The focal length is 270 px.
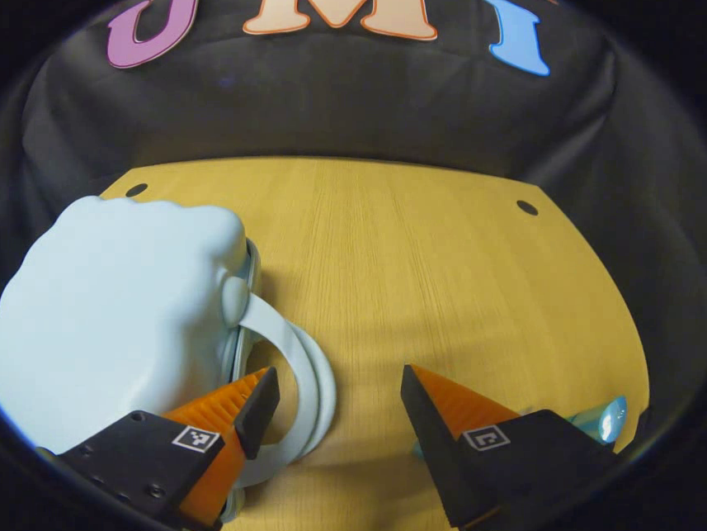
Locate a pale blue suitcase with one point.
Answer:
(116, 318)

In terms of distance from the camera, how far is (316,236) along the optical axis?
13.96 inches

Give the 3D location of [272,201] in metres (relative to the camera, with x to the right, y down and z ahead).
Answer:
(-0.132, -0.120, 0.407)

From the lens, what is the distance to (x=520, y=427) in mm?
65

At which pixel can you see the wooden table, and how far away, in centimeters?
[438, 276], 32.0 centimeters

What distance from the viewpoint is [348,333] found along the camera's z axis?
25.7 centimetres

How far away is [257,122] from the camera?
1.414 ft

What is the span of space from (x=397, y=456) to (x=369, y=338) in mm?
136

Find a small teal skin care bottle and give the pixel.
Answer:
[600,420]

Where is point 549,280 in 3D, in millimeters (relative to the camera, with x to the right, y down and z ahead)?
(305, 27, 329)

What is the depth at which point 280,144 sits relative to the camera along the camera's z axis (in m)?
0.482

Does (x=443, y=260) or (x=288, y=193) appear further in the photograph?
(x=288, y=193)

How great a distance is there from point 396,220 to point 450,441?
0.358 m

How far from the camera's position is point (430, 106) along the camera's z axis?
42.3 centimetres

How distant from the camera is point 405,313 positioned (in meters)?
0.278

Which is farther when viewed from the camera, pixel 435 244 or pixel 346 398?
pixel 435 244

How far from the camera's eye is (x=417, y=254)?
345 millimetres

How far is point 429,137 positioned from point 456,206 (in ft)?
0.645

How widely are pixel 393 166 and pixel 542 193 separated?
1.341 feet

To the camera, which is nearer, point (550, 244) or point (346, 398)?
point (346, 398)
